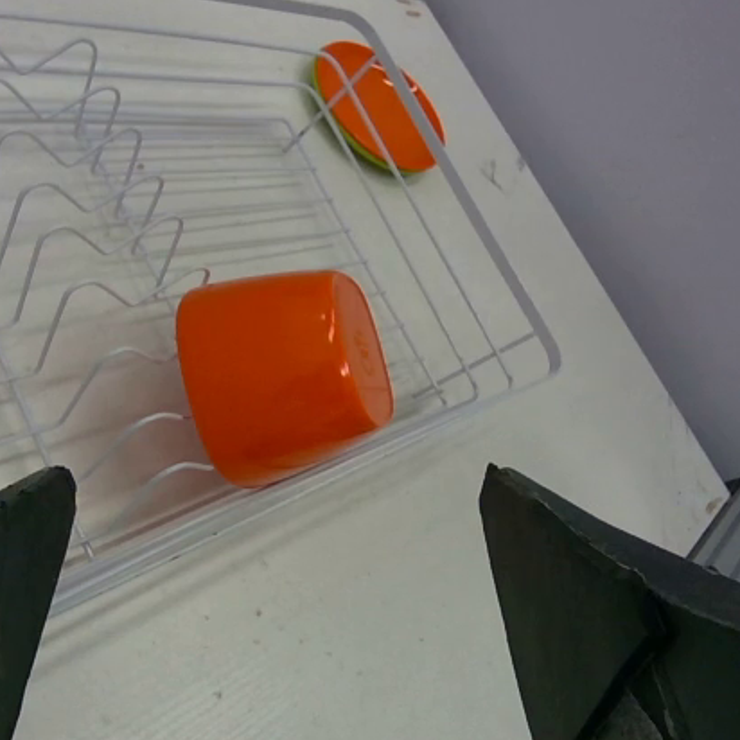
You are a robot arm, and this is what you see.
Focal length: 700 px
Suppose the rack at (15, 185) gets nudged to the left in the picture; would it end up more centred?
no
Which side border of the image, left or right, has less space between it and the rack at (15, 185)?
left
